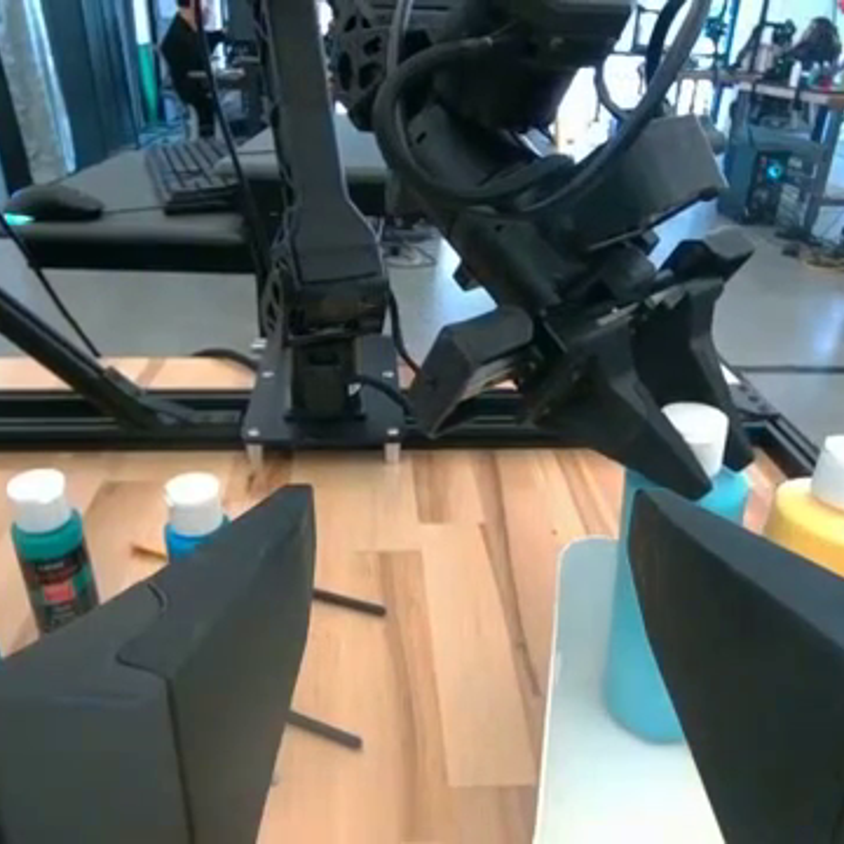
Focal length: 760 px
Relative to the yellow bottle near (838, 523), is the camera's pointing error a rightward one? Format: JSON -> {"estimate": "no"}
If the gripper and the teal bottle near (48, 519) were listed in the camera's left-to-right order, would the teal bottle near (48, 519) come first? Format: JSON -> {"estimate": "yes"}
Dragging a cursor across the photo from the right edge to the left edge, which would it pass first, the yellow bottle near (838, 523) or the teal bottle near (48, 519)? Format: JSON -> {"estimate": "the yellow bottle"}
